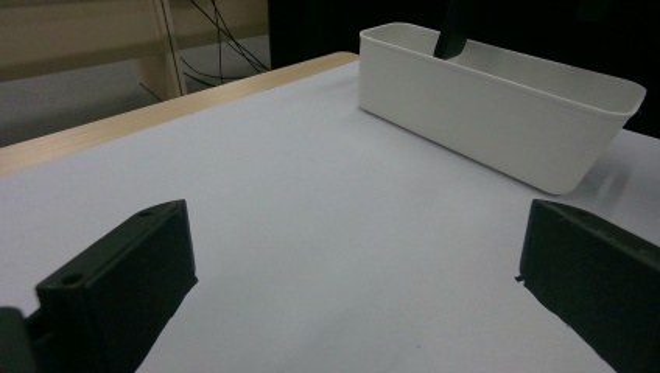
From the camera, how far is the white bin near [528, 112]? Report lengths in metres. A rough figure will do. 0.31 m
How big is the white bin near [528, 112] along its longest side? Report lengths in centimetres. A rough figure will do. 26 cm
